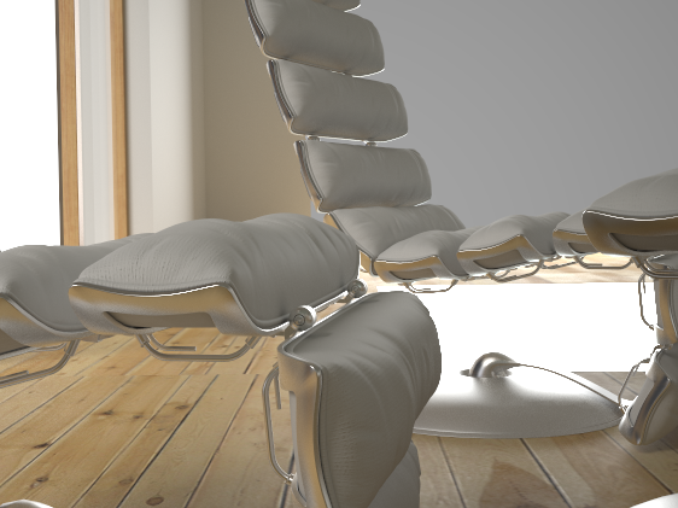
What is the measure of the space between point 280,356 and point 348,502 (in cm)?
11

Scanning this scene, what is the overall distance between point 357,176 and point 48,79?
2.39 metres

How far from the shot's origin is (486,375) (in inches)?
81.1

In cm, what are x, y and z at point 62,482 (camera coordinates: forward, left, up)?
(158, 41, -34)

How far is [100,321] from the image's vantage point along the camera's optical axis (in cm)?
79

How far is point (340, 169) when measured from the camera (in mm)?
1953

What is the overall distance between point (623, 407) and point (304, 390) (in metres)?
1.20

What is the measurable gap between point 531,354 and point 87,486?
1499 millimetres

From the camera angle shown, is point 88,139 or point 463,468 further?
point 88,139

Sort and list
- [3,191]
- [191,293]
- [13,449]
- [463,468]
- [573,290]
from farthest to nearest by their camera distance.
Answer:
[573,290] > [3,191] > [13,449] > [463,468] > [191,293]

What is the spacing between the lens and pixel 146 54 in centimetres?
537

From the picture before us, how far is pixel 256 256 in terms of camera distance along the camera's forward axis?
84cm

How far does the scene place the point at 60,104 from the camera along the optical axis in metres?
4.21

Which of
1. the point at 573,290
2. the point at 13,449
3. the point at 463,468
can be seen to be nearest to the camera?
the point at 463,468

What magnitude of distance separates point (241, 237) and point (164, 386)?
1584mm

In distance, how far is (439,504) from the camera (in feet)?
4.74

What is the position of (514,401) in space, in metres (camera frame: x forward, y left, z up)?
(1.91, -0.31, -0.26)

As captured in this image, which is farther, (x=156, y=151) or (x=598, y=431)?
(x=156, y=151)

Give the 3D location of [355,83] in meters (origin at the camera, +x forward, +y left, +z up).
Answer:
(2.16, -0.03, 0.35)

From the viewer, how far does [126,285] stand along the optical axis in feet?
2.49

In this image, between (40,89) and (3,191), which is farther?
(40,89)

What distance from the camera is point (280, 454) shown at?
68.3 inches

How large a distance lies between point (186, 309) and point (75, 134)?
3.80m
